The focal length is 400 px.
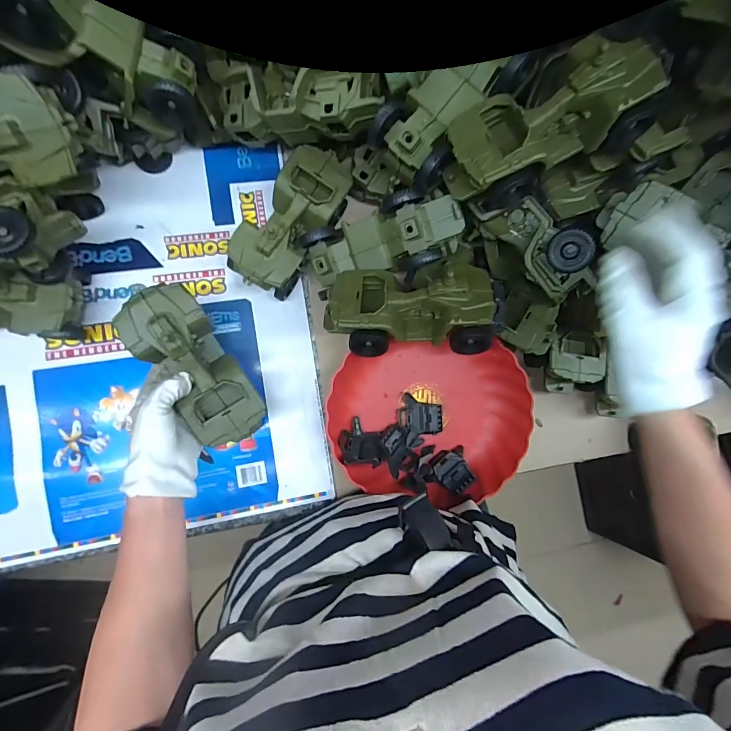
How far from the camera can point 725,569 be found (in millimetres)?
303

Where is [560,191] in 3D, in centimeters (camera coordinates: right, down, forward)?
(22.6, -20.2, 46.2)

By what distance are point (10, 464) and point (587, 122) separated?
2.293 ft

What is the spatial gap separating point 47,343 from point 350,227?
1.258 feet

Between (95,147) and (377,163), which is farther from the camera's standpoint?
(377,163)

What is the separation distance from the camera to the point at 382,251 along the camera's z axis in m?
0.45

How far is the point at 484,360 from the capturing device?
0.52 meters

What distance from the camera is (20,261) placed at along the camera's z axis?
1.209 ft

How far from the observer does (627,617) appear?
1.23m

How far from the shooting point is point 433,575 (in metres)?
0.30

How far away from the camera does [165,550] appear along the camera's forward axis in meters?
0.36

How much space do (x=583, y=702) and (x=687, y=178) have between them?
1.694ft

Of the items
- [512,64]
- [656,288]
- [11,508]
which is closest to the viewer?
[656,288]

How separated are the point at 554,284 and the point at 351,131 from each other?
27.6 centimetres

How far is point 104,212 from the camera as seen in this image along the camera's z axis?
486mm

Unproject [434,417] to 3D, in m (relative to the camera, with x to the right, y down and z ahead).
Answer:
(0.089, 0.066, 0.512)

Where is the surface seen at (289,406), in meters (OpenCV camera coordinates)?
(-0.098, 0.053, 0.513)

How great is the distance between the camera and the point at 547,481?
54.72 inches

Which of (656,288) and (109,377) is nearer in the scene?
(656,288)

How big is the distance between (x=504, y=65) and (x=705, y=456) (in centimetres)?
37.9

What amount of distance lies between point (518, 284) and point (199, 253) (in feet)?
1.32

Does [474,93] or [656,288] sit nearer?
[656,288]

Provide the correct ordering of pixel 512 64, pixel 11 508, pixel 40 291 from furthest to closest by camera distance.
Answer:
pixel 11 508, pixel 40 291, pixel 512 64
